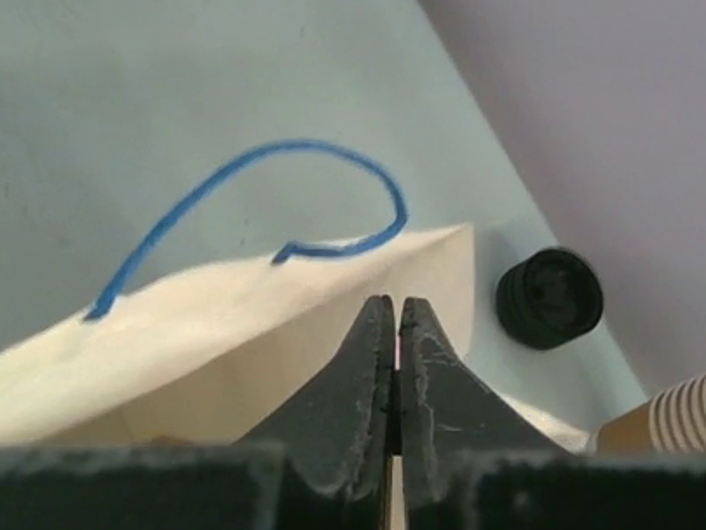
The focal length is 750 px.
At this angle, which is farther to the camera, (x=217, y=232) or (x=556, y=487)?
(x=217, y=232)

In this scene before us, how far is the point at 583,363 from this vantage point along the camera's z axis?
2.527 ft

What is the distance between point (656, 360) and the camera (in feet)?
2.818

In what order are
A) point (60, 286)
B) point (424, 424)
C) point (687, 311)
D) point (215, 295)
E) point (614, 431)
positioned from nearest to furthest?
point (424, 424) → point (215, 295) → point (60, 286) → point (614, 431) → point (687, 311)

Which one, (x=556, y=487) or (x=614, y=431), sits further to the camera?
(x=614, y=431)

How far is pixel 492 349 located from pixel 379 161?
214 mm

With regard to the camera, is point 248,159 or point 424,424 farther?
point 248,159

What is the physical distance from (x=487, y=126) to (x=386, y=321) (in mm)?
763

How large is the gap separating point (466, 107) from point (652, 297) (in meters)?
0.306

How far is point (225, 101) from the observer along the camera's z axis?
2.209 ft

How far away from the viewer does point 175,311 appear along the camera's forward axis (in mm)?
295

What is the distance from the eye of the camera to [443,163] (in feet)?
2.585

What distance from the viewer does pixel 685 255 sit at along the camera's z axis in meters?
0.796

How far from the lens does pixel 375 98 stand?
77.6 cm

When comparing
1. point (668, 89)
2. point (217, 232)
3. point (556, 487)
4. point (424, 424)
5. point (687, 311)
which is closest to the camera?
point (556, 487)

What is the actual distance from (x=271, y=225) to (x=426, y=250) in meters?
0.315

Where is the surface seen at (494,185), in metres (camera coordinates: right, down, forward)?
(0.157, -0.088, 0.816)

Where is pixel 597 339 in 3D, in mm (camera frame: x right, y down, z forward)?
(264, 80, 797)

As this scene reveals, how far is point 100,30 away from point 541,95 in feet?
1.631

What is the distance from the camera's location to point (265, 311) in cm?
35.6

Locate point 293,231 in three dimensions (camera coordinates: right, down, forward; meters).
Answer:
(-0.050, -0.030, 0.653)

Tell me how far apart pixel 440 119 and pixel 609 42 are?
20.3 cm

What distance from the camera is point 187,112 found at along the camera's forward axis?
2.121ft
